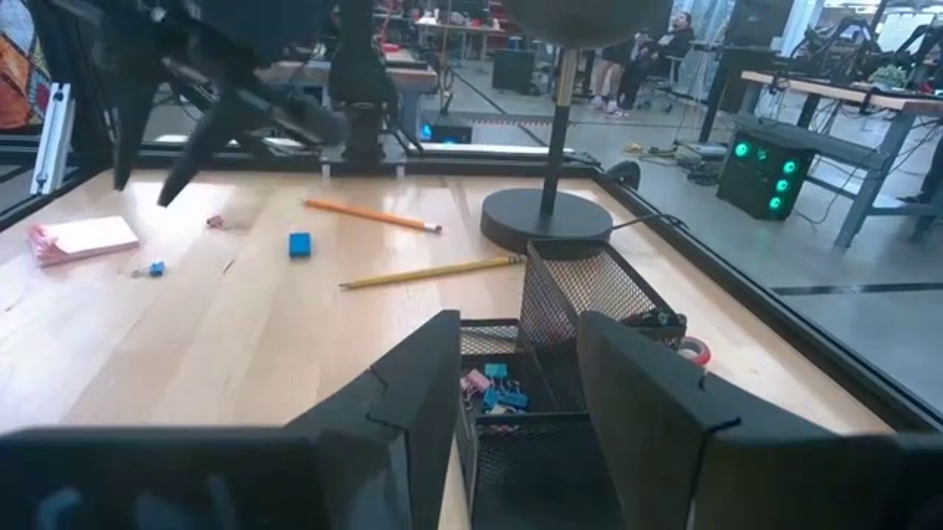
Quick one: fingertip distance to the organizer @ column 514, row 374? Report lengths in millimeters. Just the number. 239
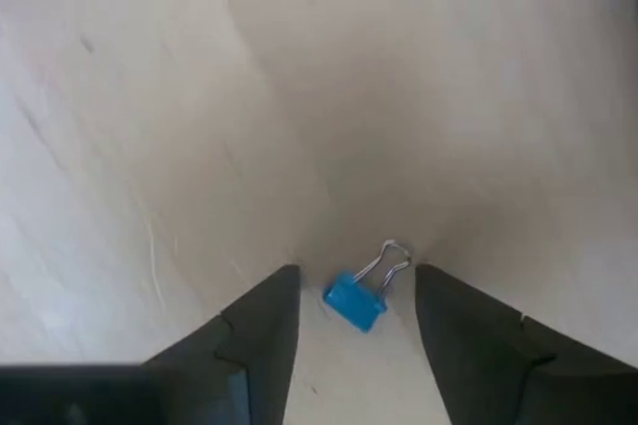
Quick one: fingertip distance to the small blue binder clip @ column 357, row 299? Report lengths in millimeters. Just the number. 11
